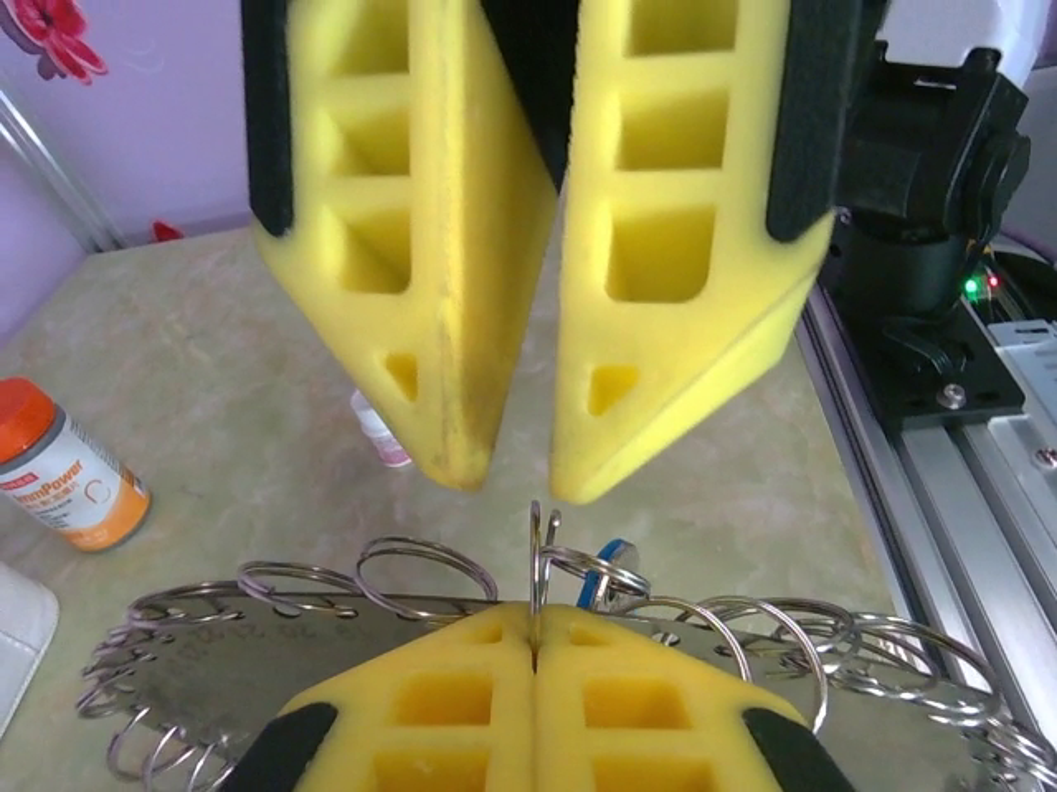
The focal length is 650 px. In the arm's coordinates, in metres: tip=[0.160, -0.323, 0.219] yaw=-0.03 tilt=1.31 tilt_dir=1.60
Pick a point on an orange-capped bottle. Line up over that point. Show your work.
Orange-capped bottle: pixel (56, 471)
Where the gripper would land: (536, 598)
Offset right in the picture ≈ -0.308 m
Offset up in the picture ≈ 0.175 m
Picture right, in the arm's axes = (cos(yaw), sin(yaw)) = (cos(-0.03), sin(-0.03)) = (1.000, -0.030)
Picture up, in the arm's axes = (-sin(yaw), cos(yaw)) = (0.030, 1.000)
Move = offset right * picture right + offset up * picture up = -0.308 * (1.000, -0.030) + 0.175 * (0.030, 1.000) = (-0.303, 0.184) m
Goal = tip + move = (0.160, -0.323) + (-0.303, 0.184) = (-0.143, -0.139) m
Length of the move = sqrt((-0.303)^2 + 0.184^2) = 0.354 m
Lined up before moving (within 0.02 m)? 0.354 >= 0.02, so no
